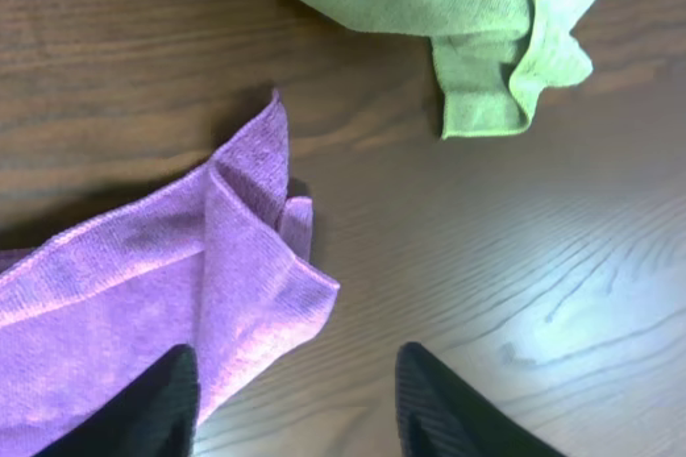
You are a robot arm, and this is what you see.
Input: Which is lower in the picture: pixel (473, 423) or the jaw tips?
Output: Pixel (473, 423).
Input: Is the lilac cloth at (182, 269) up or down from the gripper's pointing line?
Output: down
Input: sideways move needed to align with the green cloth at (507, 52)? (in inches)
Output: 5.9 right
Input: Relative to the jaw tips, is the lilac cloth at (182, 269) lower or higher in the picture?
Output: Higher.
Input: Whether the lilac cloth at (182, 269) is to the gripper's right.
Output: No.
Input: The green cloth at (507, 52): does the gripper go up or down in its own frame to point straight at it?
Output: up
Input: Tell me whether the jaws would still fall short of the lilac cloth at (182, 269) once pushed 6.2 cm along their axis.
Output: Yes.
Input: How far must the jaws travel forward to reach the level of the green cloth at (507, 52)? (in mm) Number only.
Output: 247
